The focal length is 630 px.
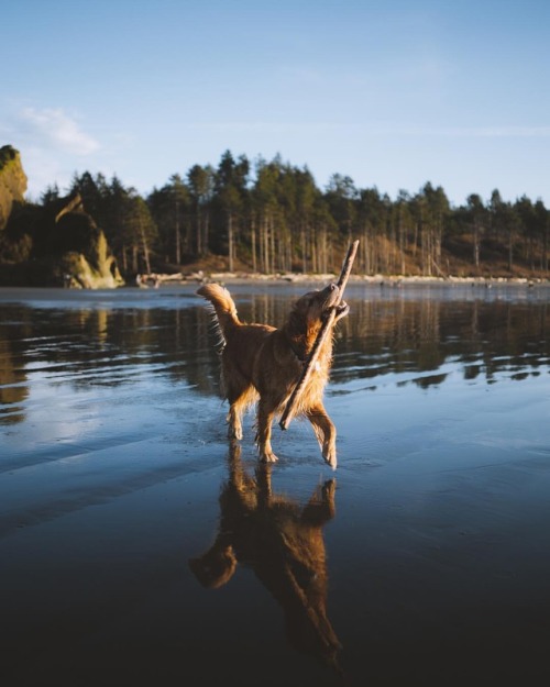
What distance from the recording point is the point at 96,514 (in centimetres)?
487

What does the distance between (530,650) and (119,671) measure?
1980 millimetres

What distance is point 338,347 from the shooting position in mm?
15930

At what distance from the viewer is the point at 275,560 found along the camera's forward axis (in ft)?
13.6

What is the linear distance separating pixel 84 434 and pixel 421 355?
29.9 feet

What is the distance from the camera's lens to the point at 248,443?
24.5 feet

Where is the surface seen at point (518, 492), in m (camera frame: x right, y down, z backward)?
(2.08, 1.28, -5.39)

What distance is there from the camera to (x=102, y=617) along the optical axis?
3379 millimetres

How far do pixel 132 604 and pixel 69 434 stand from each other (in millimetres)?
4169

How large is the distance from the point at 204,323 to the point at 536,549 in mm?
20238

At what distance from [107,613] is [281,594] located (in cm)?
98

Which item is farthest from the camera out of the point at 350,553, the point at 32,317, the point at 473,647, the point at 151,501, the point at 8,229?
the point at 8,229

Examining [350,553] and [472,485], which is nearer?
[350,553]

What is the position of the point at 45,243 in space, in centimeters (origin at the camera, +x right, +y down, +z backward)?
(-2479, -1082, -6819)

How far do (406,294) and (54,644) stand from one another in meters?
57.7

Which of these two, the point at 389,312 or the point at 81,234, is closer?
the point at 389,312

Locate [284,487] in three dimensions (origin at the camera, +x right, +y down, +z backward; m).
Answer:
(0.08, 1.31, -5.72)

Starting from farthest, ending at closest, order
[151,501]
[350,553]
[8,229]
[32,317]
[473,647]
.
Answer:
[8,229]
[32,317]
[151,501]
[350,553]
[473,647]

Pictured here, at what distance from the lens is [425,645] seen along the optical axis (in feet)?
10.2

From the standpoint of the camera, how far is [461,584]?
3.74 meters

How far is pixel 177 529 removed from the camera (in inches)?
182

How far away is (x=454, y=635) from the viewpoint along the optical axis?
3207 mm

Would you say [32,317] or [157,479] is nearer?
[157,479]
